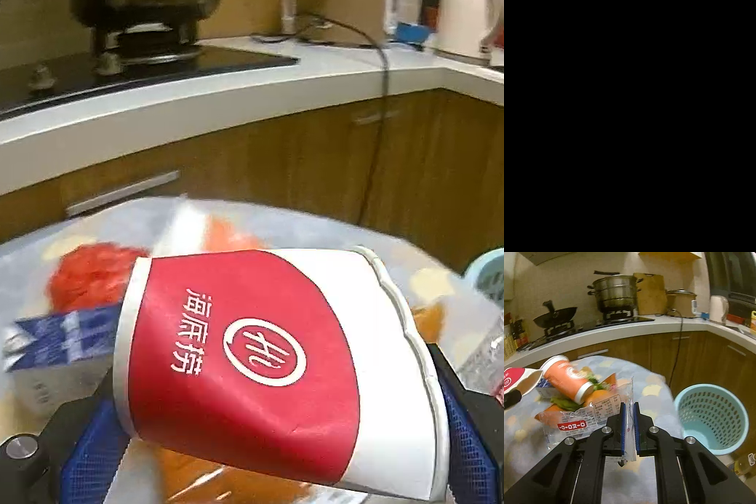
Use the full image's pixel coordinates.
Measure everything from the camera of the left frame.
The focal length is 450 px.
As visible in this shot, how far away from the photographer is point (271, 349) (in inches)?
3.86

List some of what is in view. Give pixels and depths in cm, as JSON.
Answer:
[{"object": "kettle", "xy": [470, 8], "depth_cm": 88.6}, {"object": "white counter", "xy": [133, 111], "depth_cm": 44.3}]

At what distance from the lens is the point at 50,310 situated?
0.323 m

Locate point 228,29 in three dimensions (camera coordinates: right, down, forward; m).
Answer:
(-0.069, -0.578, 1.065)

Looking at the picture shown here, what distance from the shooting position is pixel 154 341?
0.303 feet

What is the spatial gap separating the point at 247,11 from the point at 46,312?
1.039 metres

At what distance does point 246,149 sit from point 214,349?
20.70 inches

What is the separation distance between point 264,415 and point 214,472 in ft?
0.401

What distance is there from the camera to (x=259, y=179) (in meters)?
0.639

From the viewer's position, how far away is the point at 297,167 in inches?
27.01

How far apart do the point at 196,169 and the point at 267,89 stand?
140mm

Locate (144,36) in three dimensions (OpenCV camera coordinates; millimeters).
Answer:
(-195, -378, 711)

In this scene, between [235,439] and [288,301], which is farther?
[288,301]

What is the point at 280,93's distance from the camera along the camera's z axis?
0.576 meters

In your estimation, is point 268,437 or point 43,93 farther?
point 43,93

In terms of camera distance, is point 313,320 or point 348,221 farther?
point 348,221

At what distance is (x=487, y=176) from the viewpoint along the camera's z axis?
0.880 meters

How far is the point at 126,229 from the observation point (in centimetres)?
41.7
